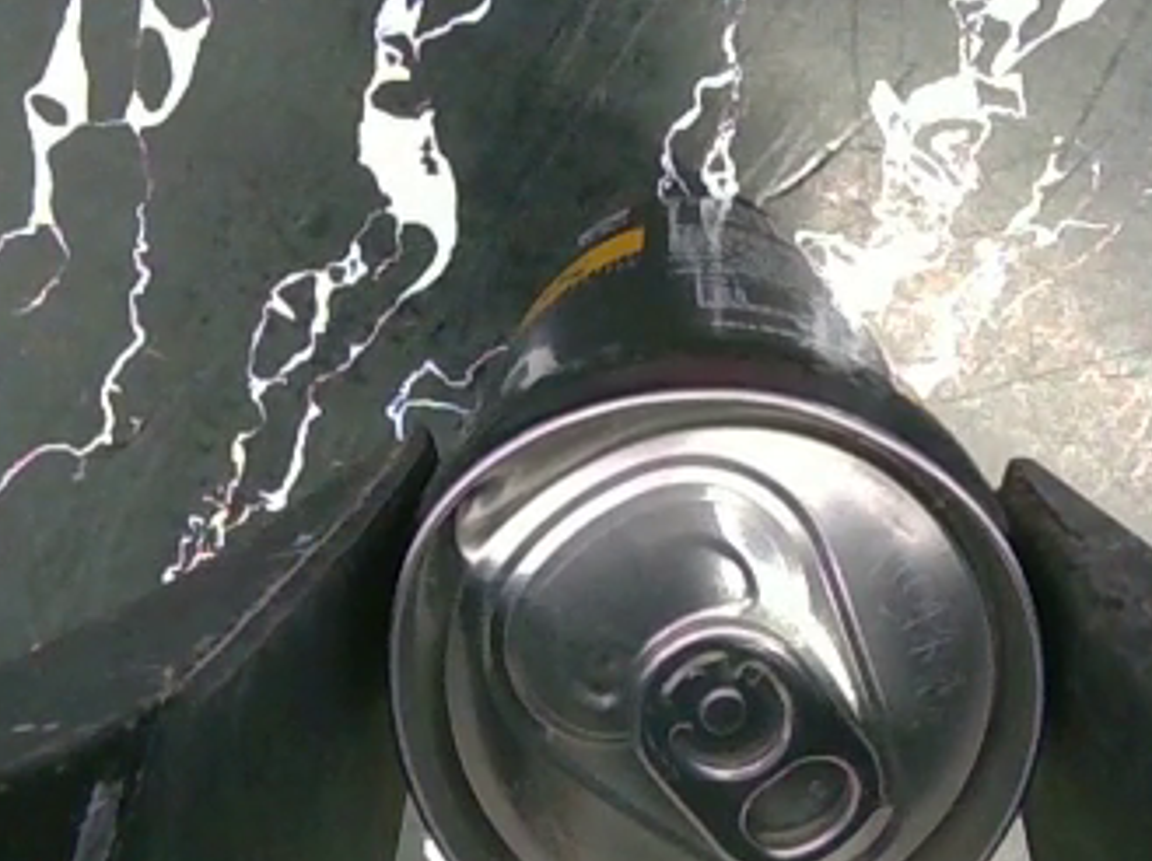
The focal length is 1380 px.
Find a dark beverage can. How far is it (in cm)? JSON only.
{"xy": [723, 673], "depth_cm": 11.1}
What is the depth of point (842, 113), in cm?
25.1
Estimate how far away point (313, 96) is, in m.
0.245
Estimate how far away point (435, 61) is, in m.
0.245
